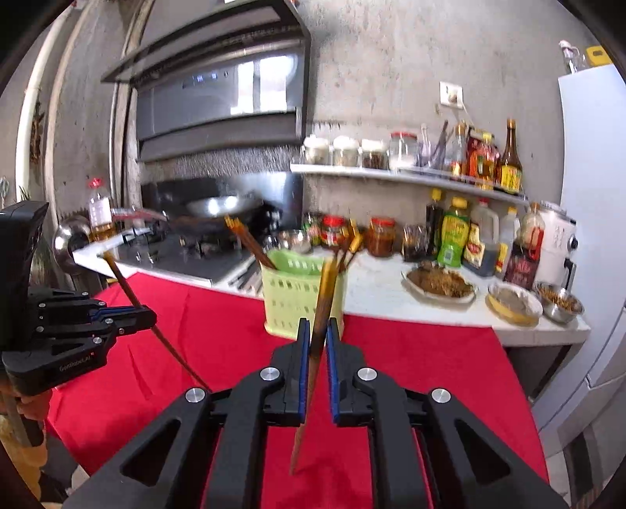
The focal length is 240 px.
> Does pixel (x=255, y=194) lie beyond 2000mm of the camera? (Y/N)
N
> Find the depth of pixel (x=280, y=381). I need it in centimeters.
7.6cm
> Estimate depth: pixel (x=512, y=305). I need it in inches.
18.0in
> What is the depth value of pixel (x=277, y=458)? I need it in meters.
0.216m
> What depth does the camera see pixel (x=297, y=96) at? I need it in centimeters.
67.6cm
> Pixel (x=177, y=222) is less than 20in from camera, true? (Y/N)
N
